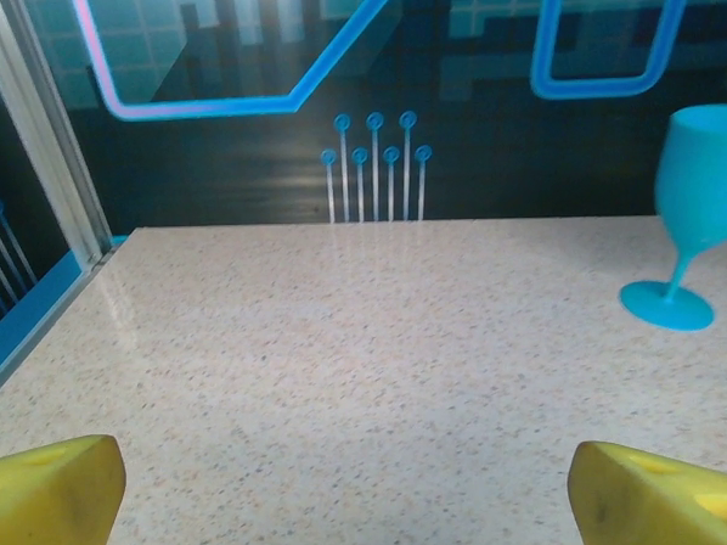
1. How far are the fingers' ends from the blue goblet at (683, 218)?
15.4 inches
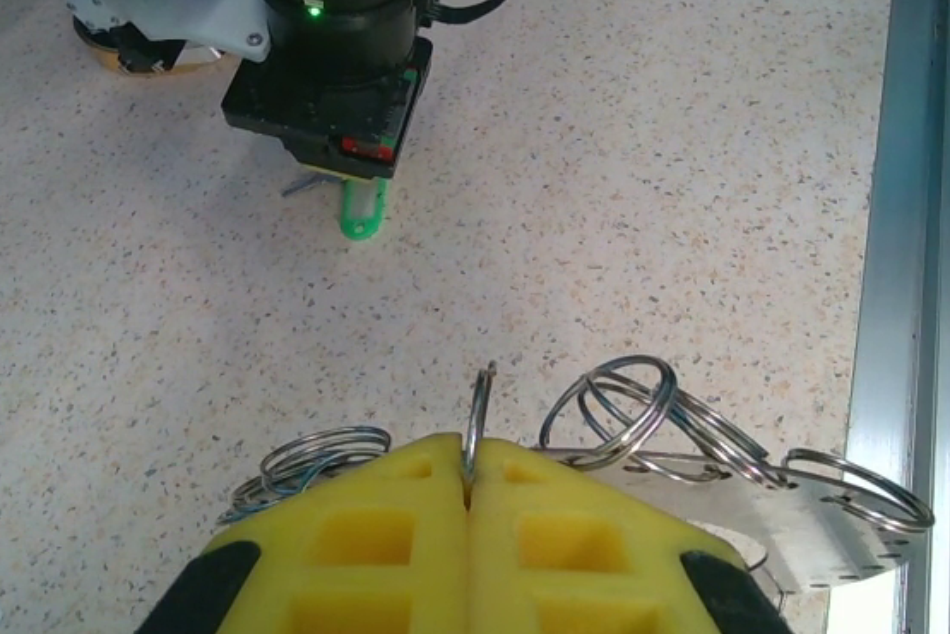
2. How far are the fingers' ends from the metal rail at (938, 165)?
12.5 inches
